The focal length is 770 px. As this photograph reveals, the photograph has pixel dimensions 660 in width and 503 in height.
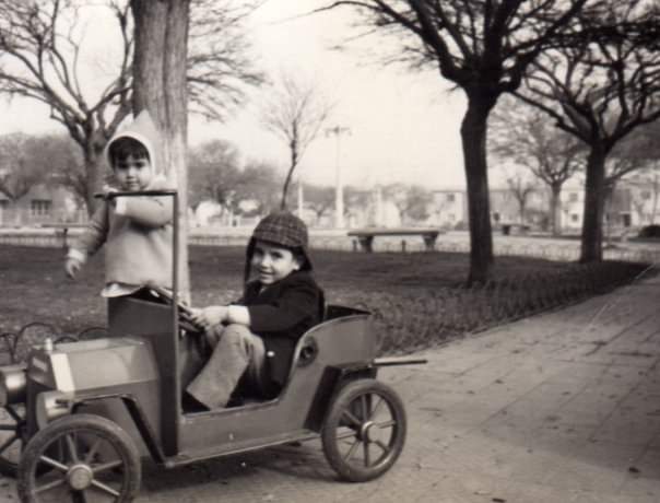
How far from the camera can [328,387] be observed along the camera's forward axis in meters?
3.86

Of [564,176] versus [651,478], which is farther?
[564,176]

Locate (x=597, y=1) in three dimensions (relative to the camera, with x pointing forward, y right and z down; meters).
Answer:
(13.41, 4.65, -4.35)

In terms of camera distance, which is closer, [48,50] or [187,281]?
[187,281]

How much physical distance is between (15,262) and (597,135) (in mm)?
15097

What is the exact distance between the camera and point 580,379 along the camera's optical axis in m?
6.20

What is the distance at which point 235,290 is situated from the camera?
12.3 metres

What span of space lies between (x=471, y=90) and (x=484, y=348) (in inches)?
256

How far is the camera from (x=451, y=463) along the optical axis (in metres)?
4.10

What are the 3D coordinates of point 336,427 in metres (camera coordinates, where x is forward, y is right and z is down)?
(3.76, 0.03, 0.86)

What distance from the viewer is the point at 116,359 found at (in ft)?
10.8

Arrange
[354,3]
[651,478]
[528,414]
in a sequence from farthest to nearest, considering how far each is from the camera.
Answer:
[354,3] → [528,414] → [651,478]

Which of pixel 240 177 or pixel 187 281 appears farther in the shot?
pixel 240 177

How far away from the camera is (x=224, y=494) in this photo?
11.9ft

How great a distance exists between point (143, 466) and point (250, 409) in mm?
843

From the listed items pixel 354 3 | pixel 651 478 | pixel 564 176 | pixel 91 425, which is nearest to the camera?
pixel 91 425

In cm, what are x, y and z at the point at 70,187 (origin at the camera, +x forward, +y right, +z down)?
(6381, -2151, -530)

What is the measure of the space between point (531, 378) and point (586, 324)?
353 cm

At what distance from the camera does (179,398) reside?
3.32 metres

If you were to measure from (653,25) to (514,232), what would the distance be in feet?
143

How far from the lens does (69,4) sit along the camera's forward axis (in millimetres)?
22500

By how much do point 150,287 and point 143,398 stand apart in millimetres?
590

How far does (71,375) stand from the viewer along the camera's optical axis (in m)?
3.16
